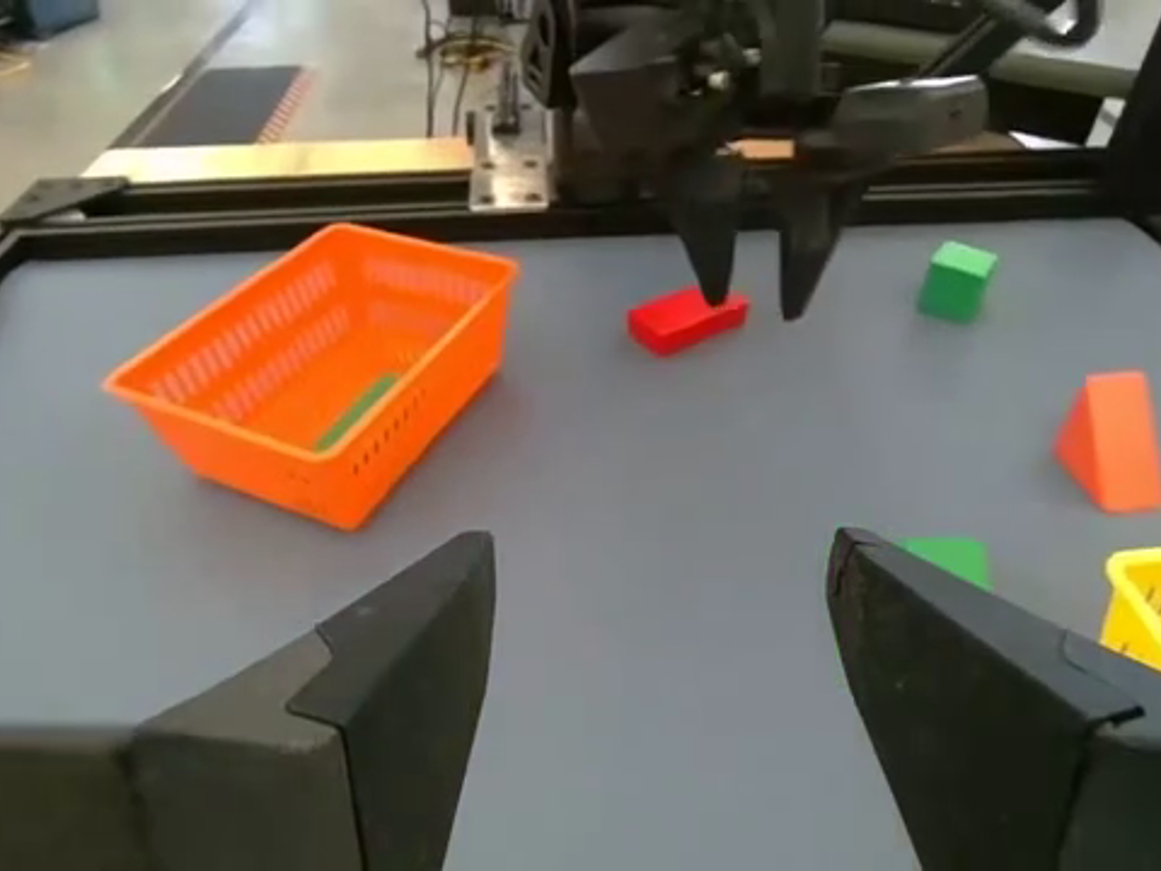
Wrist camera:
Would moving the orange tray at column 320, row 364 left or right bring it to the horizontal centre of the image?
Right.

For a robot that picked up the orange tray at column 320, row 364, which way would it carry it to reach the red block at column 680, row 320, left or right in the frame?
Right.

From what you can see, is the orange tray at column 320, row 364 narrow enough to fit between fingers opened to 300 millimeters? True or false?
True.

